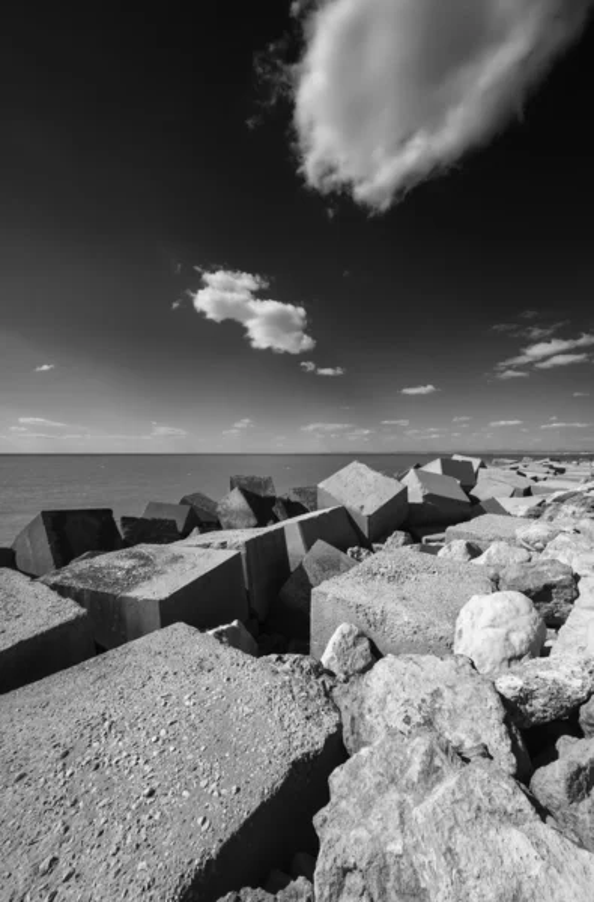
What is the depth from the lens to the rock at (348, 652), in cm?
187.7
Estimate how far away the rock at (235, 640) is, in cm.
213.3
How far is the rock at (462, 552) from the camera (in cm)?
309.4
